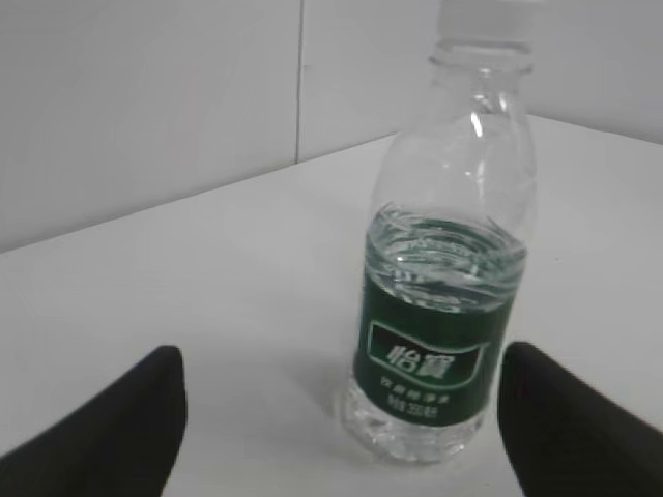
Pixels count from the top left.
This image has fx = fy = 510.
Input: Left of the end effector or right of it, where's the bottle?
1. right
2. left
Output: 1.
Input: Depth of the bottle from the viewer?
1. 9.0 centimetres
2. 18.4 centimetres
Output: 2.
